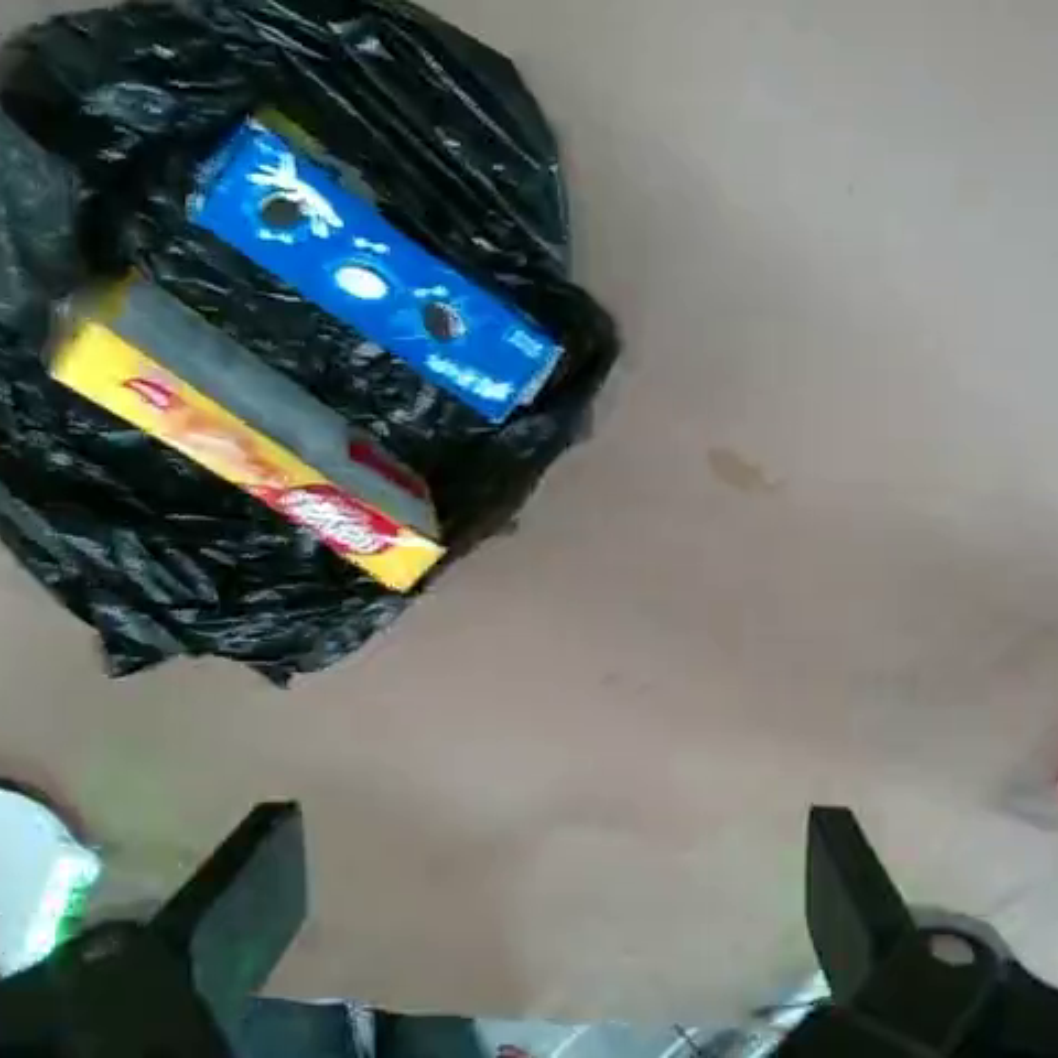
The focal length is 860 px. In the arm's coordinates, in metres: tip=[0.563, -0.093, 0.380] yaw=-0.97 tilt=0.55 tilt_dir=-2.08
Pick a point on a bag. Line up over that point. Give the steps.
Bag: pixel (247, 331)
Where the gripper would land: (421, 273)
Gap right in the picture ≈ -0.094 m
Gap up in the picture ≈ -0.042 m
Picture right, in the arm's axes = (cos(yaw), sin(yaw)) = (cos(-0.97), sin(-0.97)) = (0.565, -0.825)
Picture up, in the arm's axes = (-sin(yaw), cos(yaw)) = (0.825, 0.565)
Move = gap right × picture right + gap up × picture up = -0.094 × (0.565, -0.825) + (-0.042) × (0.825, 0.565) = (-0.088, 0.054) m
New position = tip + move = (0.563, -0.093) + (-0.088, 0.054) = (0.475, -0.039) m
Distance to move = √((-0.088)² + 0.054²) = 0.103 m
Already lined up (within 0.02 m)? 0.103 ≥ 0.02, so no
